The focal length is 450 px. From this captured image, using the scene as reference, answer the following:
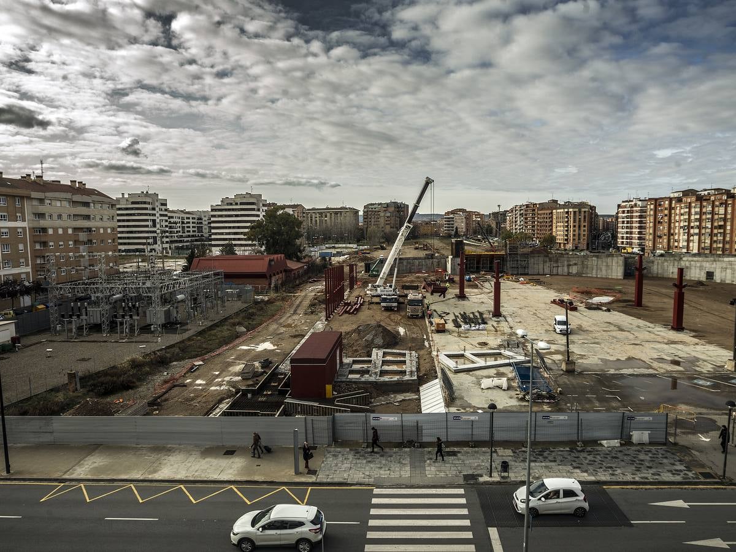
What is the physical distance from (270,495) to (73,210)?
220 ft

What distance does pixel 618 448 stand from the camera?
20.7 m

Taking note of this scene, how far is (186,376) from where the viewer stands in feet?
111

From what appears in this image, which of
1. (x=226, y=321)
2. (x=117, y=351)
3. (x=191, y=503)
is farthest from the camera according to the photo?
(x=226, y=321)

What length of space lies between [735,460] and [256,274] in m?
65.8

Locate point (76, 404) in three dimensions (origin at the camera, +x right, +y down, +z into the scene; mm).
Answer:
(-18010, 7988, 28408)

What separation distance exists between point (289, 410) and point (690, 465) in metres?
20.0

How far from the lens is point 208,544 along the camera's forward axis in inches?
577

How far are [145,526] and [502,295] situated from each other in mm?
59584

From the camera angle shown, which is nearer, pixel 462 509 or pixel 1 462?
pixel 462 509

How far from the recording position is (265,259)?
75.1m

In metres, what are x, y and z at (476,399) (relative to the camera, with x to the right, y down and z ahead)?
(6.81, 7.71, 27.57)

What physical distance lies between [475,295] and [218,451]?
5231 centimetres

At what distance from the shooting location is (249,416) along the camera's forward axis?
78.6 feet

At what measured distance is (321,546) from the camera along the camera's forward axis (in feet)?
48.1

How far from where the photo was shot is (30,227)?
198 feet

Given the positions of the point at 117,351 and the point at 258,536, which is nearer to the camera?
the point at 258,536

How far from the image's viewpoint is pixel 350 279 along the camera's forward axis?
7698cm

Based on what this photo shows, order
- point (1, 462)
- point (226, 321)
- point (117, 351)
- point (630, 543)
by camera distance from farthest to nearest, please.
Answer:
point (226, 321)
point (117, 351)
point (1, 462)
point (630, 543)

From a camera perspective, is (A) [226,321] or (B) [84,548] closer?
(B) [84,548]

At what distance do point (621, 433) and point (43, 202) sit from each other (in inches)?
2857

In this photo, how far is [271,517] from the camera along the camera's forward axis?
14.2 metres

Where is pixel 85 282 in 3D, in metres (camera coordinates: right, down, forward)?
(-31.27, 0.74, 50.80)
